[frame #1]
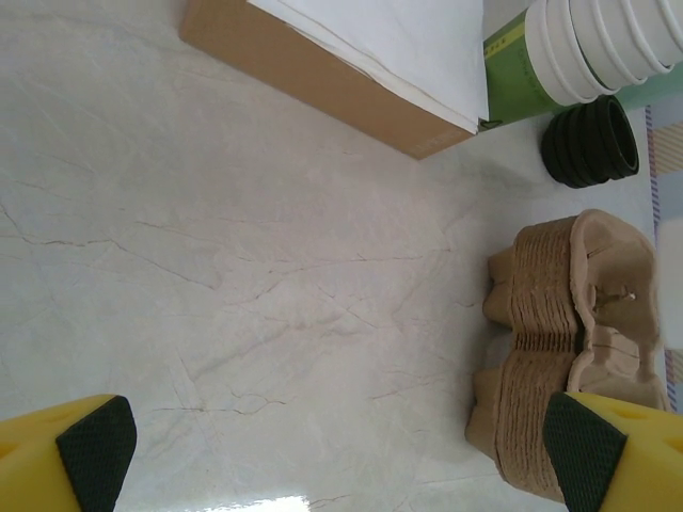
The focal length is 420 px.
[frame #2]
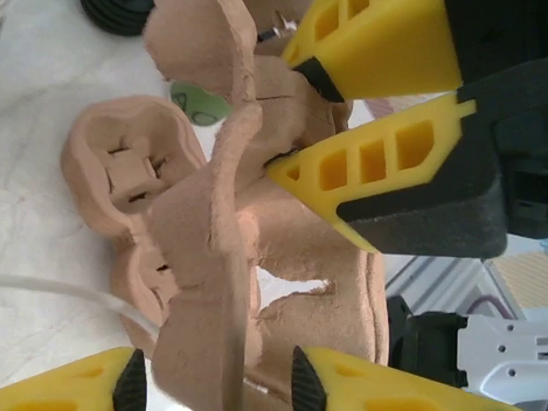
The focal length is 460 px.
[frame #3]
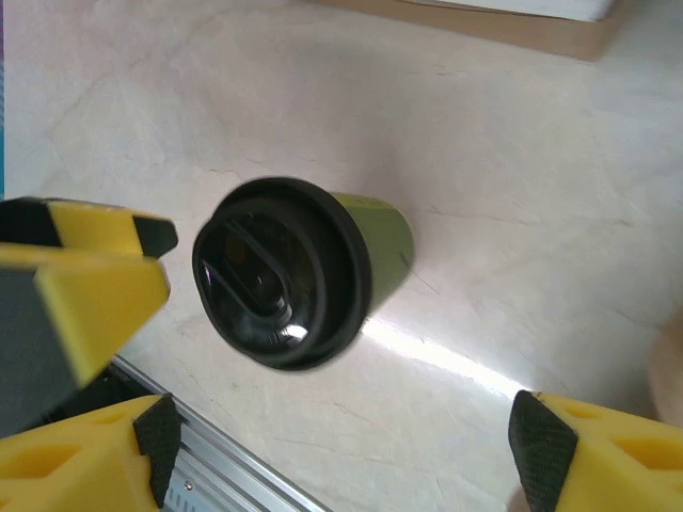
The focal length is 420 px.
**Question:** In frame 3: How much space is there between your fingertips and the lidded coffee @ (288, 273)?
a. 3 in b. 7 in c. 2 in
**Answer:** a

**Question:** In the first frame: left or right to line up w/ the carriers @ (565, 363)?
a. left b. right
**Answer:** b

